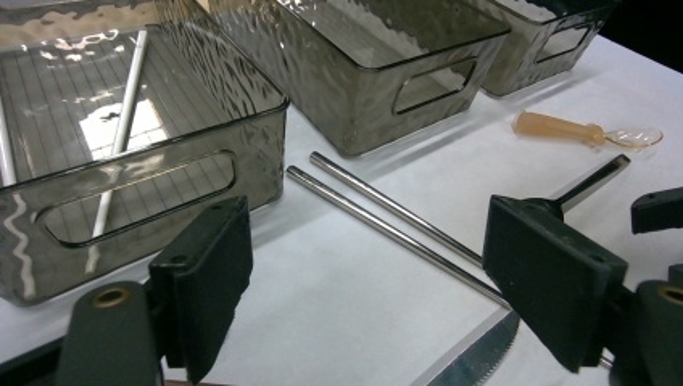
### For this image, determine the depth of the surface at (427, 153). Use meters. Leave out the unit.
0.281

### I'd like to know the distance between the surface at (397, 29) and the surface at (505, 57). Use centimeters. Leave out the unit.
11.4

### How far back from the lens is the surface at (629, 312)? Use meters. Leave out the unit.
0.062

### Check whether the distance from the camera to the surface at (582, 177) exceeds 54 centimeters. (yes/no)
no

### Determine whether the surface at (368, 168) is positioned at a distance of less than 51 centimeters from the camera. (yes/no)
yes

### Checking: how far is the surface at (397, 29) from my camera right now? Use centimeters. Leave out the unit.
36.8

